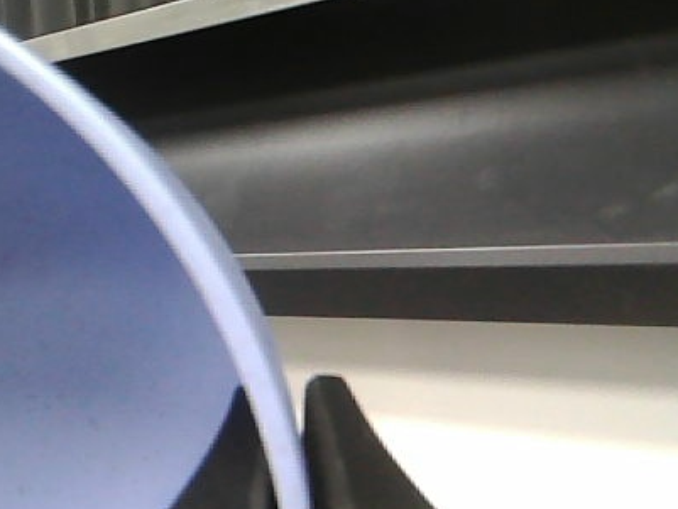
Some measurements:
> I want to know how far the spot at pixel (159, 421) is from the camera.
5.5 inches
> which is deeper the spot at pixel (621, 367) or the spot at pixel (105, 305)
The spot at pixel (621, 367)
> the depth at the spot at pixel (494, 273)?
11.1 inches
